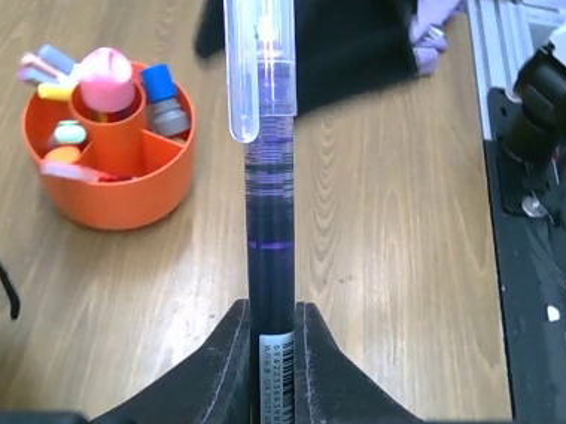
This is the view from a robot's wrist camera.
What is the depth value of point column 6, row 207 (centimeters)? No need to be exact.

57 centimeters

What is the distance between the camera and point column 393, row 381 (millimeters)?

520 millimeters

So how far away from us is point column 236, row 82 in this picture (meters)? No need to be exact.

0.11 meters

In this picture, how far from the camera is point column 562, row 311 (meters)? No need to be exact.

0.58 meters

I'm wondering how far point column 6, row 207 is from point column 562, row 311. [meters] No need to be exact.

0.57 meters

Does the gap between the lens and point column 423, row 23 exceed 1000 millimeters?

No

